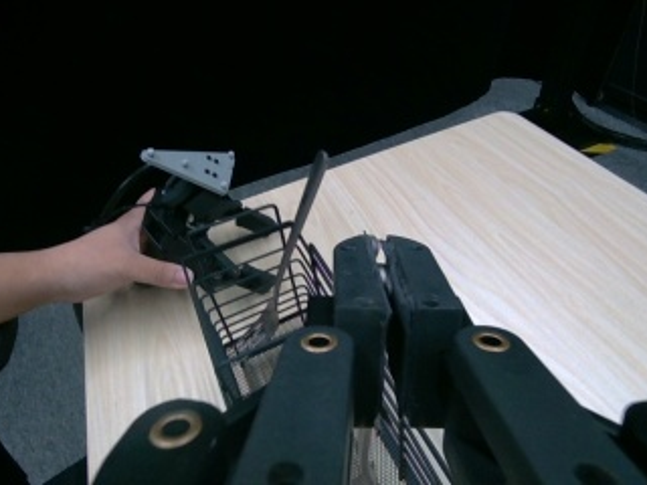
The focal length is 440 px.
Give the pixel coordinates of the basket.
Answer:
(245,294)

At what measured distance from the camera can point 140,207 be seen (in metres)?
0.413

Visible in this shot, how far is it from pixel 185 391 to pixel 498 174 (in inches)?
16.48

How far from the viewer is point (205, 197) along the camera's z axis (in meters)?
0.380

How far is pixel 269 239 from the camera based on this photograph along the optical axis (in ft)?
1.674

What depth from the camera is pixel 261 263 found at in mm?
484

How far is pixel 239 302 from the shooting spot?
42.9cm

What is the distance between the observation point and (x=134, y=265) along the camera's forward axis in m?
0.384

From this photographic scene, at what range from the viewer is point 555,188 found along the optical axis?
498 mm

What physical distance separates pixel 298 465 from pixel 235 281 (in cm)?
35.7

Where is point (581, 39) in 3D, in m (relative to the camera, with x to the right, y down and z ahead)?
(0.818, -0.645, 1.355)

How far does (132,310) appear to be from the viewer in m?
0.443

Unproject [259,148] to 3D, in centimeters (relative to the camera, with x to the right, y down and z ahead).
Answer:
(-19.7, -29.3, 137.7)

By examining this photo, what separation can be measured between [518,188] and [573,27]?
116.4 cm

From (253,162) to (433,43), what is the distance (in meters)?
0.674

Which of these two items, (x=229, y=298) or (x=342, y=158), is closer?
(x=229, y=298)

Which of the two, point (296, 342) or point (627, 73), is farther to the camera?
point (627, 73)

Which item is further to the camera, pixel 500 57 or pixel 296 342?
pixel 500 57
